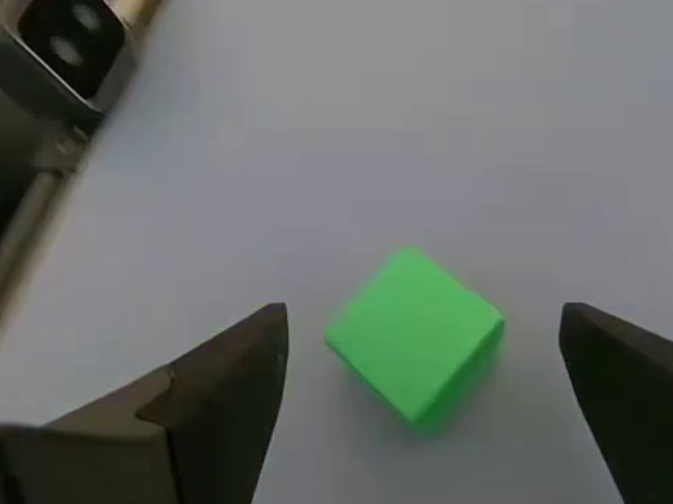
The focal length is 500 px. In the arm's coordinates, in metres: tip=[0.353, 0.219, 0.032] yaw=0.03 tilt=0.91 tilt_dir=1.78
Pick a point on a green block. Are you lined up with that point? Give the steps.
Green block: pixel (416, 337)
Where the gripper would land if lowered straight down: (431, 339)
Gap right in the picture ≈ -0.004 m
Gap up in the picture ≈ 0.000 m
Picture right, in the arm's axes = (cos(yaw), sin(yaw)) = (cos(0.03), sin(0.03)) = (1.000, 0.030)
Picture up, in the arm's axes = (-sin(yaw), cos(yaw)) = (-0.030, 1.000)
Move = gap right · picture right + gap up · picture up = -0.004 · (1.000, 0.030) + 0.000 · (-0.030, 1.000) = (-0.004, 0.000) m
New position = tip + move = (0.353, 0.219) + (-0.004, 0.000) = (0.349, 0.219) m
Length of the move = √((-0.004)² + 0.000²) = 0.004 m
Lined up (within 0.02 m)? 0.004 < 0.02, so yes
